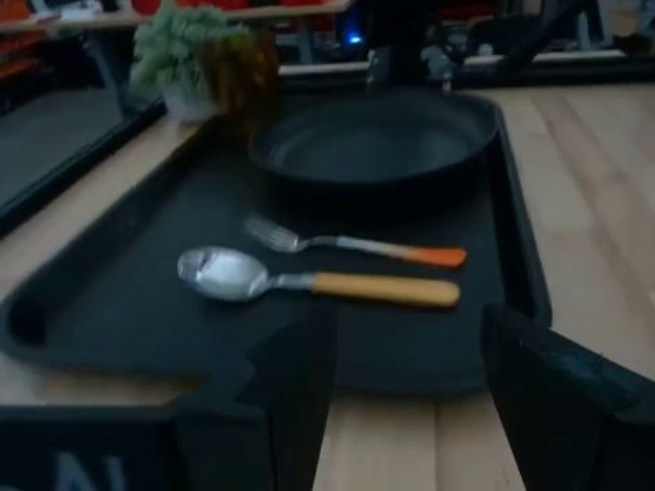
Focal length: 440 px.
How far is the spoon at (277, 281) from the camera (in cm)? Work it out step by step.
Actual span ~ 17.6 cm
Edges: (178, 267), (440, 306)
Apparent span = sqrt((440 - 178)**2 + (306 - 267)**2) = 265 px
Depth = focal length * actual span / apparent span = 440 * 17.6 / 265 = 29.2 cm
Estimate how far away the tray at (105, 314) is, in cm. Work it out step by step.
Actual span ~ 35.0 cm
Edges: (47, 264), (537, 257)
Apparent span = sqrt((537 - 47)**2 + (264 - 257)**2) = 490 px
Depth = focal length * actual span / apparent span = 440 * 35.0 / 490 = 31.4 cm
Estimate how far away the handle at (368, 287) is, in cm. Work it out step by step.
Actual span ~ 9.8 cm
Edges: (313, 282), (458, 296)
Apparent span = sqrt((458 - 313)**2 + (296 - 282)**2) = 146 px
Depth = focal length * actual span / apparent span = 440 * 9.8 / 146 = 29.5 cm
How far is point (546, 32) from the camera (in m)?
0.593
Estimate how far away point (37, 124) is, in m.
3.219
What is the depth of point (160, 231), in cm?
38.5
